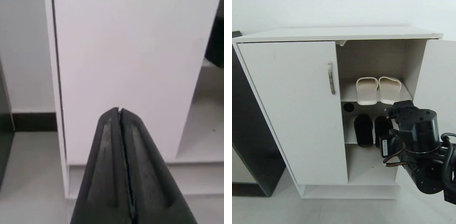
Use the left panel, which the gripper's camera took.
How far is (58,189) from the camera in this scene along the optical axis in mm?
758

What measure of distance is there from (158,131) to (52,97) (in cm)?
37.6

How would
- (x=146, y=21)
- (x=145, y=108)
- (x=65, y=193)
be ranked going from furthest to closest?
(x=65, y=193)
(x=145, y=108)
(x=146, y=21)

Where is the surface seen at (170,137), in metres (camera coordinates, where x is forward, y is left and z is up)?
(0.620, -0.119, -0.054)

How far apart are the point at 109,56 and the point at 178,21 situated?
0.115 metres

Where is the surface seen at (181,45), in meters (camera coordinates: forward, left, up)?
(0.486, -0.108, 0.105)

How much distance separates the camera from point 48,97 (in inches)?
33.92

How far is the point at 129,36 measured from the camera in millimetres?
464

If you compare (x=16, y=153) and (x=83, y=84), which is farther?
(x=16, y=153)

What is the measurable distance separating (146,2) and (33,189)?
0.542 meters

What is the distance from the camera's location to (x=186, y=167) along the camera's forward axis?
79.1 centimetres

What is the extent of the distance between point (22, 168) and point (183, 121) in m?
0.458

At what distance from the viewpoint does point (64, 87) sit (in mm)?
507

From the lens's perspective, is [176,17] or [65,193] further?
[65,193]

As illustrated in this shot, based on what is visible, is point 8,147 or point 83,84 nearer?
point 83,84

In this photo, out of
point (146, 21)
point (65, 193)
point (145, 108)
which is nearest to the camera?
point (146, 21)

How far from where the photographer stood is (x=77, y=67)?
1.596 ft

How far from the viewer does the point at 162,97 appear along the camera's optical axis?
0.551 meters

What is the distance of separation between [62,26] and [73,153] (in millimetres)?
278

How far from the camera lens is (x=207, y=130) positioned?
752 mm

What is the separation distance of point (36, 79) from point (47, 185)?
0.969 ft

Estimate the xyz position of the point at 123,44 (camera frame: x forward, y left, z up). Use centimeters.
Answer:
(47.1, -1.5, 10.5)

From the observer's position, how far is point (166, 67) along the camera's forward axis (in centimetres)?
51.0
